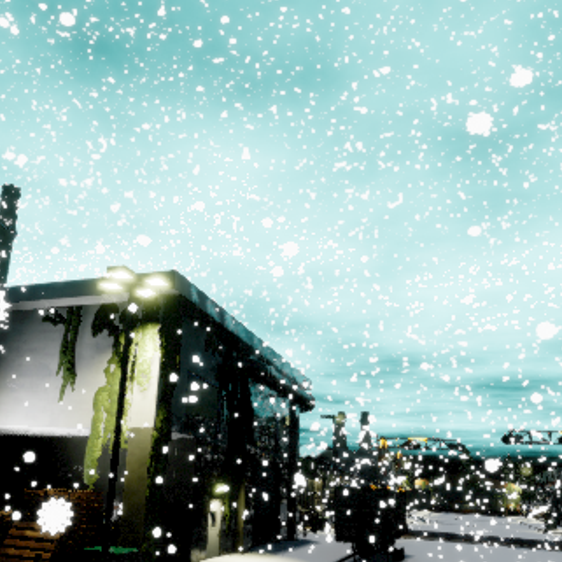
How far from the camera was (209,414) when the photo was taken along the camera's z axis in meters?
25.5

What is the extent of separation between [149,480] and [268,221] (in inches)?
508

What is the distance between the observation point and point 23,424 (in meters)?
21.2

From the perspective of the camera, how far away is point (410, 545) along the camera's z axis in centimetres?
4103

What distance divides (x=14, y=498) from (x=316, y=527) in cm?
2454

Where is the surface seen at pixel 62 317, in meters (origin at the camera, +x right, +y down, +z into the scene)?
(-9.24, 1.65, 22.38)

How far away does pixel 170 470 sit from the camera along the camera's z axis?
23046 millimetres

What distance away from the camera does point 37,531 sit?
1642cm

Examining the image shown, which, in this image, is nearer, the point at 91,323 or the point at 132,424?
the point at 132,424

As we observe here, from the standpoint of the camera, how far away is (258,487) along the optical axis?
31.7 meters

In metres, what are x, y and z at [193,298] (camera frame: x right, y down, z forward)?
(-3.59, 0.82, 21.84)

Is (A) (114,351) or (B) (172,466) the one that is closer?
(A) (114,351)

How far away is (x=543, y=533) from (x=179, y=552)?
64.7m

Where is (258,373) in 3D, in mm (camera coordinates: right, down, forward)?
(-1318, 4809, 27829)

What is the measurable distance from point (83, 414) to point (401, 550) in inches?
757

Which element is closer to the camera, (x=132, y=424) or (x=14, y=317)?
(x=132, y=424)

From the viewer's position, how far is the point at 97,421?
20225mm

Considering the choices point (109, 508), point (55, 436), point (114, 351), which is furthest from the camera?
point (55, 436)

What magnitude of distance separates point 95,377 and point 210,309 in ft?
18.2

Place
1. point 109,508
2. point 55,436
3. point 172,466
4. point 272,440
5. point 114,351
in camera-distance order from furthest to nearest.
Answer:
point 272,440 > point 55,436 > point 172,466 > point 114,351 > point 109,508

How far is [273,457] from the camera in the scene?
112ft

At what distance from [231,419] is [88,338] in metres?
9.14

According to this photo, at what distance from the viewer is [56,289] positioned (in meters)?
21.8
